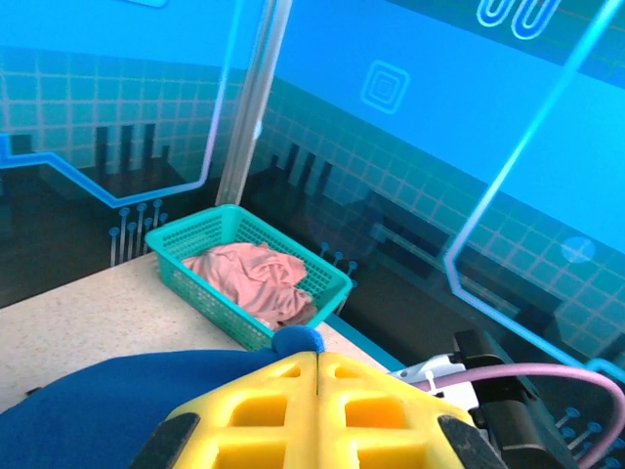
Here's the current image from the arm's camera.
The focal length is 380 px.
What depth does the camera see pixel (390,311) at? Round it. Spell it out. thirty-one inches
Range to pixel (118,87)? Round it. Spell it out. twenty-two inches
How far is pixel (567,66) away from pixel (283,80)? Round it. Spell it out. nineteen inches
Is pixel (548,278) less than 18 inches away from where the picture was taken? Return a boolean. false
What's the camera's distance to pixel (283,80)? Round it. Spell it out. thirty inches
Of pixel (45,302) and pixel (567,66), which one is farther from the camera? pixel (45,302)
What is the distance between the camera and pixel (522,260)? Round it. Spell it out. twenty-five inches
